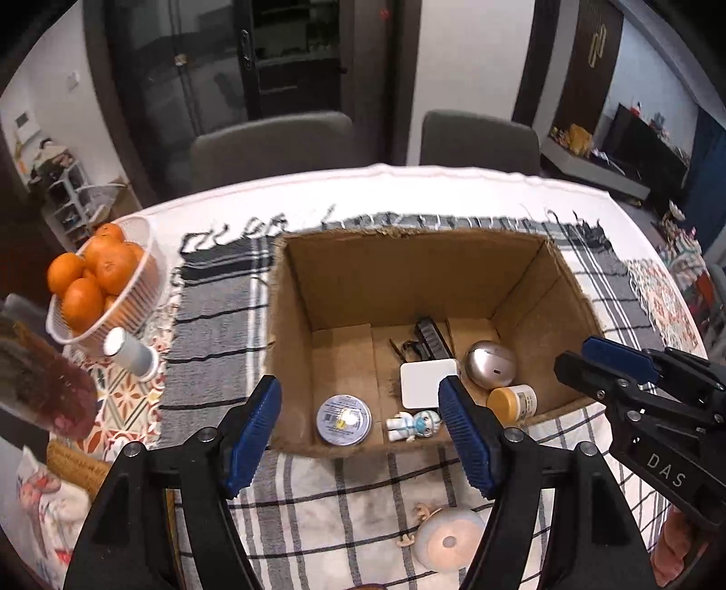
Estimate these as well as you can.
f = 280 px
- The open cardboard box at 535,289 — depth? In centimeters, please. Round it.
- 23cm
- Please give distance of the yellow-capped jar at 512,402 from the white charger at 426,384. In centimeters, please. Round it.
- 9cm
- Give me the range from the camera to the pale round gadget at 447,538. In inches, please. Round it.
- 7in
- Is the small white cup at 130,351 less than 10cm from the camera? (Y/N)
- N
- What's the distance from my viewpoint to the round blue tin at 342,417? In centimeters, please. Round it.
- 24cm
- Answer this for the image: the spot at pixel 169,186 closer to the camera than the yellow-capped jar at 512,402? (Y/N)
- N
